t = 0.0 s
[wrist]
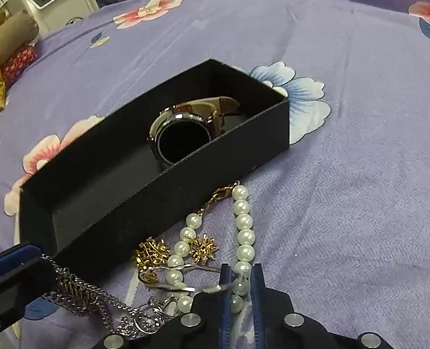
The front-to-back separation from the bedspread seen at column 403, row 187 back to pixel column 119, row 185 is six centimetres.
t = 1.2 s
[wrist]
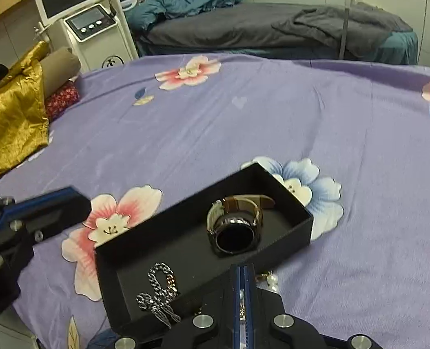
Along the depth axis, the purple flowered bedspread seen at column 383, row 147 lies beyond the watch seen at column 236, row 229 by six centimetres.
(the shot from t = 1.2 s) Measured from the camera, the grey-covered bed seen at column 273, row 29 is seventy-eight centimetres away.
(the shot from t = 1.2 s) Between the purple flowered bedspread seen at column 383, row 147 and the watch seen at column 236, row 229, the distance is twenty-three centimetres.
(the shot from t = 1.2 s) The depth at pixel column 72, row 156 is forty-five centimetres.
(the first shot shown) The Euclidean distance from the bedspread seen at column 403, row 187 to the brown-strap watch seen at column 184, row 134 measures fifteen centimetres.
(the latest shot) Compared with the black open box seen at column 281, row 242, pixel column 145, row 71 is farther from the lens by forty-seven centimetres.
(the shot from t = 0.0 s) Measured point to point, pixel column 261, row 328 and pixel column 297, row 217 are eight centimetres apart.
